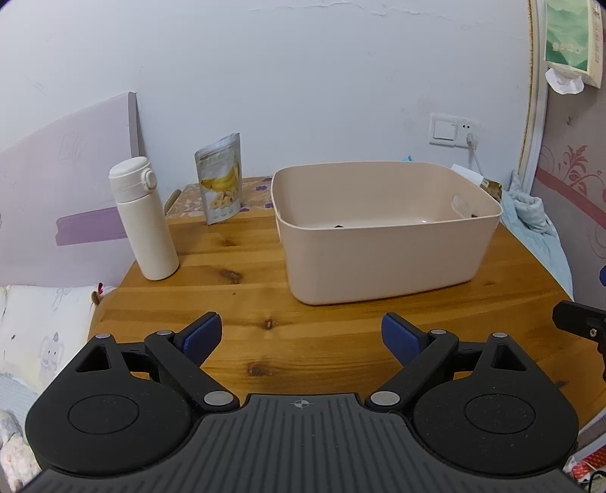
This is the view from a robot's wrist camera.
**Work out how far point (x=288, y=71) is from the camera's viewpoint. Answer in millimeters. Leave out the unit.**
579

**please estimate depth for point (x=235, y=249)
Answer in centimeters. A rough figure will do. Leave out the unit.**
45

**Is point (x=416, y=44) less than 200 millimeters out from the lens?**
no

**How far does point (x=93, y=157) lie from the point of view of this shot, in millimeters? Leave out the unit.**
565

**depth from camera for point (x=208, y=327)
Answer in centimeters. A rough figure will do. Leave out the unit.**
12

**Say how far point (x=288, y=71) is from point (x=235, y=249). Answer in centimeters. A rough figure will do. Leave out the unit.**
45

